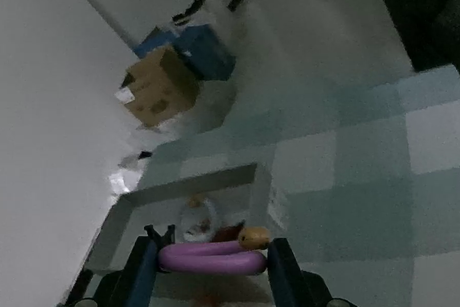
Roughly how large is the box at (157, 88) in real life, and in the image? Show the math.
Real span ≈ 28.9 cm
Edge pixels: (129, 110), (187, 67)
Apparent span = √((187 - 129)² + (110 - 67)²) = 72 px
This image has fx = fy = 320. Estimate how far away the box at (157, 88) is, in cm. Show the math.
Depth = focal length × real span / apparent span = 320 × 28.9 / 72 = 128.4 cm
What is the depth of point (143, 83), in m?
1.17
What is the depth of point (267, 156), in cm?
34.0
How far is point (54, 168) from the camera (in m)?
1.04
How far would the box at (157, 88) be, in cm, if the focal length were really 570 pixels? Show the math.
Depth = focal length × real span / apparent span = 570 × 28.9 / 72 = 228.8 cm
